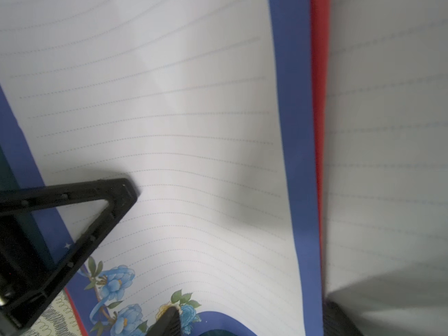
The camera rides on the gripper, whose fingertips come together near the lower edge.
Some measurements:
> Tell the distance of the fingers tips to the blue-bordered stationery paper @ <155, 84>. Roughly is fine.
about 10 cm
